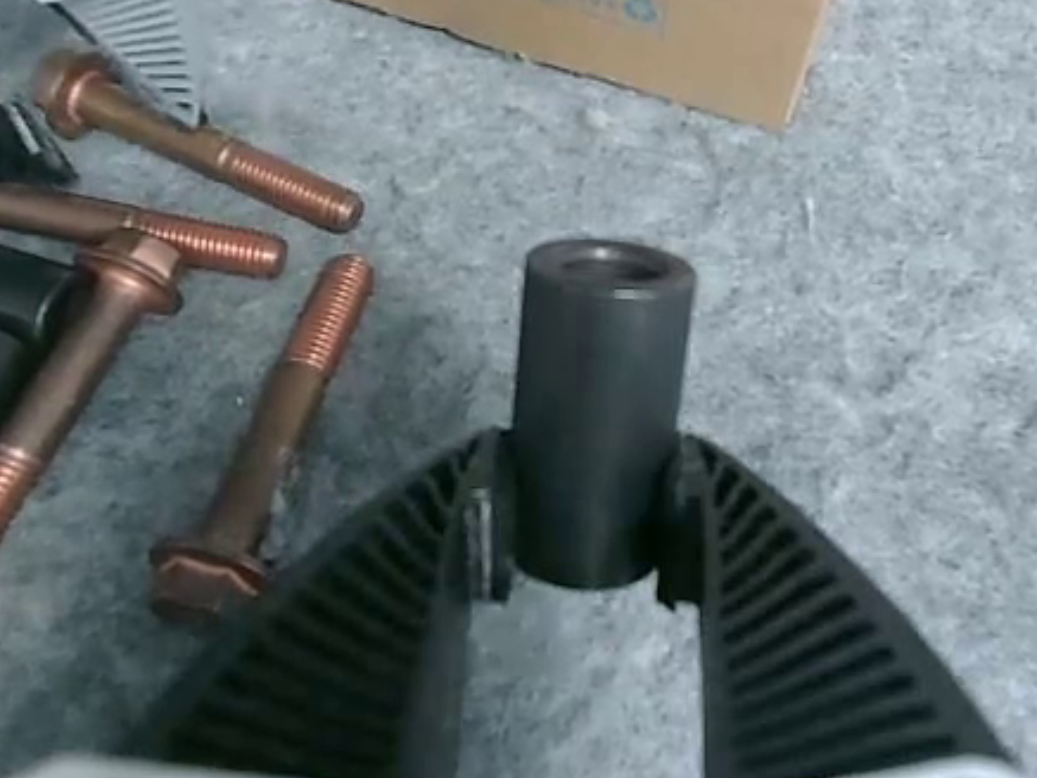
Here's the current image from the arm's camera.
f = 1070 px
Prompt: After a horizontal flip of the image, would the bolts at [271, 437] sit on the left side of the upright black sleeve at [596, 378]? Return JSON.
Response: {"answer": "no"}

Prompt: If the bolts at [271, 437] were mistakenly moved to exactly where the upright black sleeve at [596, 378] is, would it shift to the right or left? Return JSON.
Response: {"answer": "right"}

